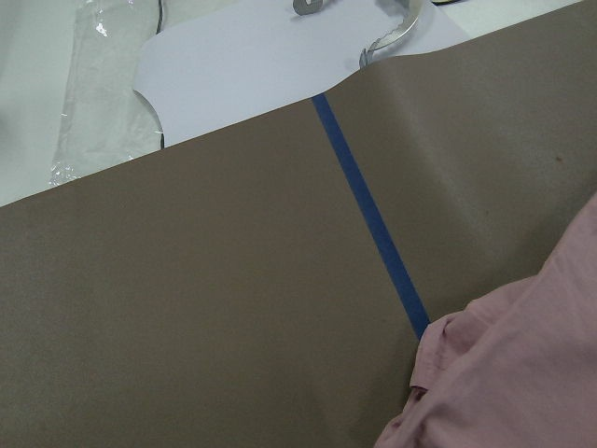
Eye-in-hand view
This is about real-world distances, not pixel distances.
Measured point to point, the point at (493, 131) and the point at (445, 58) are 0.073 metres apart.
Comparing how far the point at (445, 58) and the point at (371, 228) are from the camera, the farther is the point at (445, 58).
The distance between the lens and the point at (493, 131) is 0.287 metres.
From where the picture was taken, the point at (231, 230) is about 0.285 metres away.
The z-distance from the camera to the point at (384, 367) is 0.233 metres.
